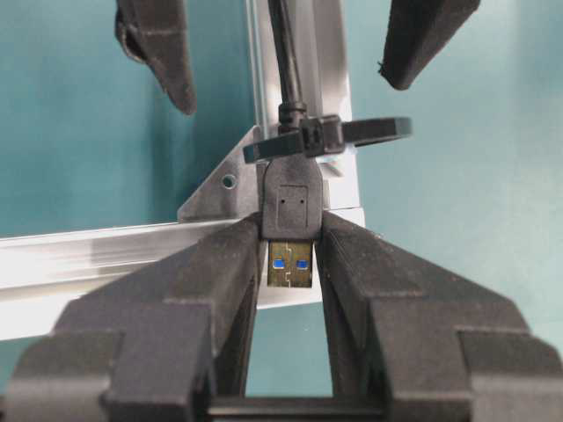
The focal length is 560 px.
Looking at this photo, is the spot at 450,331 farther from the camera than the spot at 296,204? Answer in JSON. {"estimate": false}
What's the range from the camera to the spot at 54,313, in mm? Answer in JSON. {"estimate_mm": 170}
how far is the spot at 177,313 from the spot at 461,279 in real life
(in mm) Answer in JSON. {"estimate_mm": 55}
